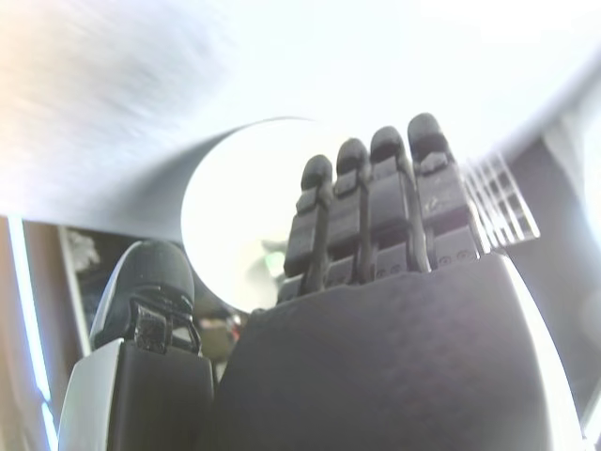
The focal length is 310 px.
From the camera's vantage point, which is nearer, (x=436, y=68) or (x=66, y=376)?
(x=436, y=68)

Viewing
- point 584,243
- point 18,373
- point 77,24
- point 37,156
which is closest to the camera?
point 77,24

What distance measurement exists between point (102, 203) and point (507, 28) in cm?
37.4

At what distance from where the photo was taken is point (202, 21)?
0.496ft

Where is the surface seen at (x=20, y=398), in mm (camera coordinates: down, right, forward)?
(214, -405, 402)

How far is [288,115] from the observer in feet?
0.81

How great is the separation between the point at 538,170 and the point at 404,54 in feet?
1.81

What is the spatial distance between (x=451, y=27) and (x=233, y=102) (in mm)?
164

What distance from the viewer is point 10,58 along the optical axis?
0.13m

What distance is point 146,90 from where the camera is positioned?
0.18 m

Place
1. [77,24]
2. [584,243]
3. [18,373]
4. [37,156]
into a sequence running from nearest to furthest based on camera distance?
[77,24]
[37,156]
[18,373]
[584,243]

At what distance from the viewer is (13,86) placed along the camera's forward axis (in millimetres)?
146

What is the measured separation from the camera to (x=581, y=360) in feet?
2.04

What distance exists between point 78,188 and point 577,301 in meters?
0.81

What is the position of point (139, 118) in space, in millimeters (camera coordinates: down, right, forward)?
(-78, -117, 198)

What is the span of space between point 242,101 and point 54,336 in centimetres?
51.7

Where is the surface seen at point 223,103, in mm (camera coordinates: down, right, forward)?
(-93, -67, 211)

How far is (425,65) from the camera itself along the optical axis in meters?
0.25

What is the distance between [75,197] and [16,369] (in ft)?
1.11

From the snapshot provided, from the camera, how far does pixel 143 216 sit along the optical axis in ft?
1.11

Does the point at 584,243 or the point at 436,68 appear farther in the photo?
the point at 584,243

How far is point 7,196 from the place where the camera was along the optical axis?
0.732ft

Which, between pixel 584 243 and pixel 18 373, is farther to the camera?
pixel 584 243
